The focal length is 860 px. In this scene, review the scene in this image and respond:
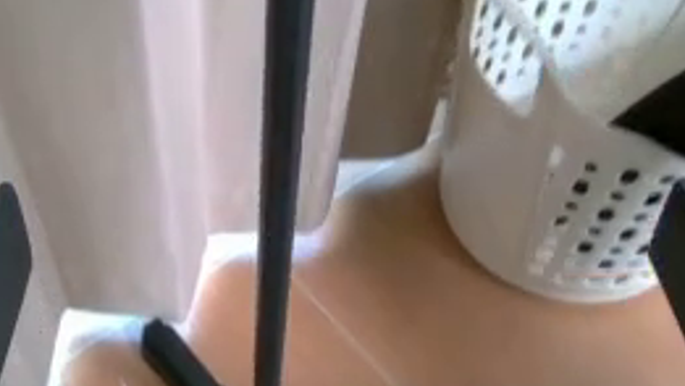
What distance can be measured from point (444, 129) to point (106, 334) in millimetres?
451

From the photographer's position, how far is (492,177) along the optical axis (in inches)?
36.13

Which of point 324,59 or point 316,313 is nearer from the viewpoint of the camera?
point 324,59

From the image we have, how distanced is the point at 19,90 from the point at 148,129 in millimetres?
103

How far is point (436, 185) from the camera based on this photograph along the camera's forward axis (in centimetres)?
113.6

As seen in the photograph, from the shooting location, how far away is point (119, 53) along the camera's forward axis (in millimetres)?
616

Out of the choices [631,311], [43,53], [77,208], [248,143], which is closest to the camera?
[43,53]

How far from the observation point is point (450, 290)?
103.7 centimetres

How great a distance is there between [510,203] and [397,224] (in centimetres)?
20.5

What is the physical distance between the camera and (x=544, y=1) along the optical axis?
1.08 metres

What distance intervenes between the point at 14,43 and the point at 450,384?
1.933 ft

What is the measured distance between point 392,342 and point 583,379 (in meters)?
0.22

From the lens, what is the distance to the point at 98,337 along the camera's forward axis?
3.080 ft

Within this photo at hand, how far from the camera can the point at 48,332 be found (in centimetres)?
87.2

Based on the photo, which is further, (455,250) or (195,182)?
(455,250)

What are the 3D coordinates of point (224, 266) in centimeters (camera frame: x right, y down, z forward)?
(-14.4, 8.8, 102.3)

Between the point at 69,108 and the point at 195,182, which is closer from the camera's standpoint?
the point at 69,108

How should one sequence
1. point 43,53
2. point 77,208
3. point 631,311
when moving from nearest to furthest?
1. point 43,53
2. point 77,208
3. point 631,311

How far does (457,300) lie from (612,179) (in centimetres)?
28.1

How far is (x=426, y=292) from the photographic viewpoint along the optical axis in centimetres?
103.1

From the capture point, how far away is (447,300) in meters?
1.03

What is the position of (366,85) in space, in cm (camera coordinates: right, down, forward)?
(2.4, -12.1, 99.3)

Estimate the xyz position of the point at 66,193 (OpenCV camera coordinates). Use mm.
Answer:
(-247, 0, 753)
